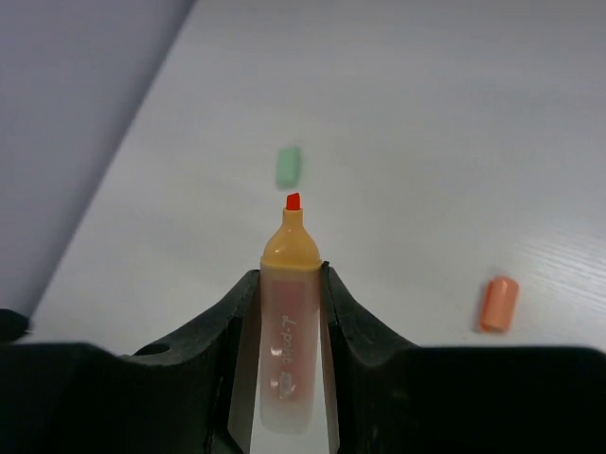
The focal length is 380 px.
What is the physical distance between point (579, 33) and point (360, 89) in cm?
20.1

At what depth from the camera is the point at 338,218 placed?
1.214ft

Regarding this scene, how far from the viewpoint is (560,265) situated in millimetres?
284

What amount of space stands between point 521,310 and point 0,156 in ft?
1.95

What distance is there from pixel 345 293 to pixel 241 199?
0.33 metres

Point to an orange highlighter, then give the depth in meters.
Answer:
(289,331), 0.145 meters

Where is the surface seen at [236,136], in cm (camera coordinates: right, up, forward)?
(-8.4, 11.3, 45.6)

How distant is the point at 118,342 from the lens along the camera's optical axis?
0.43 meters

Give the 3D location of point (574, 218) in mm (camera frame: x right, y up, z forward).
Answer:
(210, 8, 289)

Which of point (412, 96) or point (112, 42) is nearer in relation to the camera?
point (412, 96)

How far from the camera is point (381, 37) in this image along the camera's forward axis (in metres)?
0.41

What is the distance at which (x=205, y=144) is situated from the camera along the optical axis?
472 millimetres

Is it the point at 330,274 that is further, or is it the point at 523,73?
the point at 523,73

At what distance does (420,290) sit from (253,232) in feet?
0.60

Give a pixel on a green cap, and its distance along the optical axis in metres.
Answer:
(289,165), 0.408 metres

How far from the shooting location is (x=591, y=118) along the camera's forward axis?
305mm

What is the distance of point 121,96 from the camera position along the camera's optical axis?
561 millimetres

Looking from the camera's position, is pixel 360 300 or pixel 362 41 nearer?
pixel 360 300

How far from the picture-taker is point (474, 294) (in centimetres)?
30.1

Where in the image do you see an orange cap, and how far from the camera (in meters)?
(499, 303), 0.279 meters
